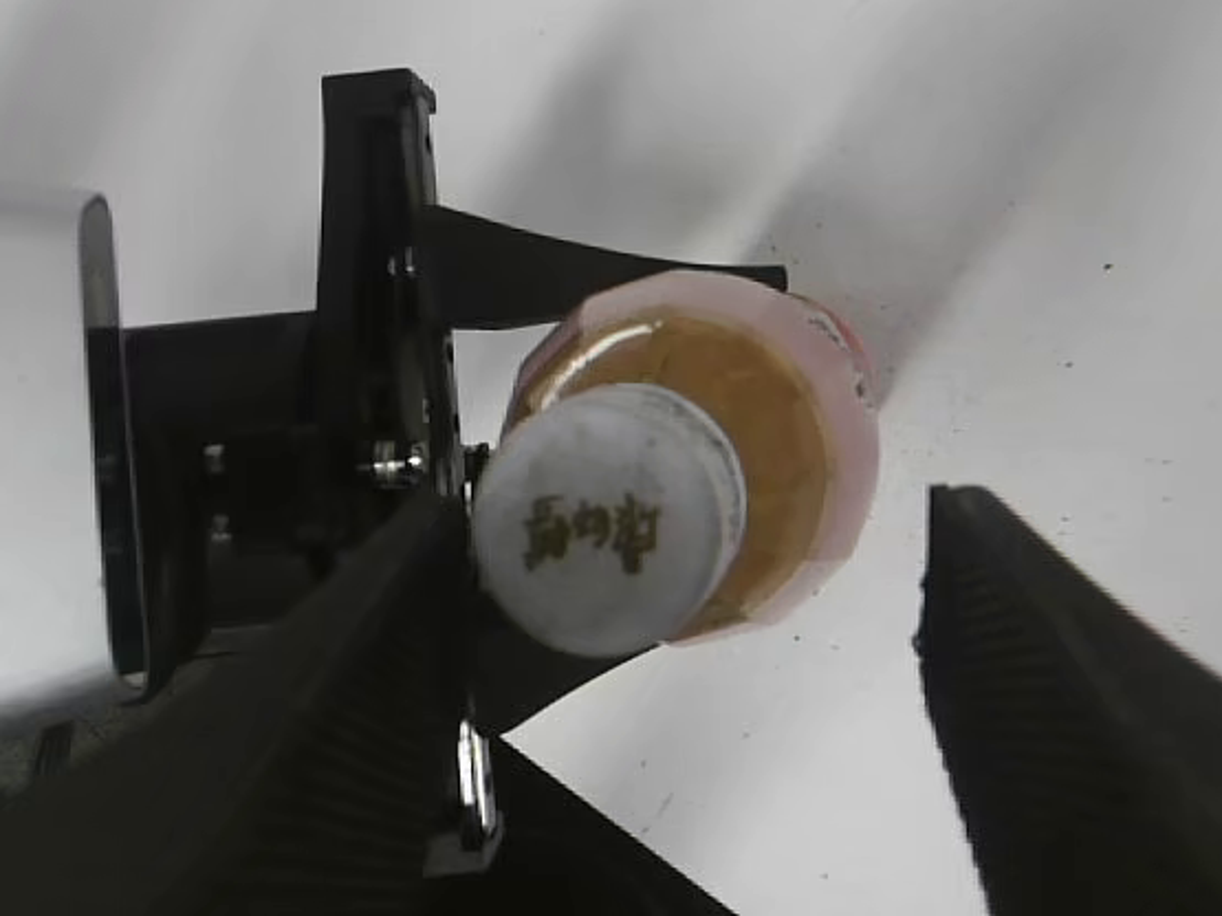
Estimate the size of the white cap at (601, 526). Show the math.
Real size ~ 3.2 cm
Edge pixels: (529, 631), (688, 401)
Size in the image = sqrt((688 - 529)**2 + (631 - 401)**2) = 280 px
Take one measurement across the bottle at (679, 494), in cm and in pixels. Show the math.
Real size ~ 5.5 cm
Edge pixels: (633, 285), (711, 633)
Size in the image = sqrt((711 - 633)**2 + (633 - 285)**2) = 357 px
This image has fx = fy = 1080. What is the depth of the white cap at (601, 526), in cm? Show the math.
Depth = focal length * real size / size in the image = 1080 * 3.2 / 280 = 12.3 cm
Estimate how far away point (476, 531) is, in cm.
11.8
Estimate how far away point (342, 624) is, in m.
0.089
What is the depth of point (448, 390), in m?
0.219
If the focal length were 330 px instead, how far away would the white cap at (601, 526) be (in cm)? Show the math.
Depth = focal length * real size / size in the image = 330 * 3.2 / 280 = 3.8 cm
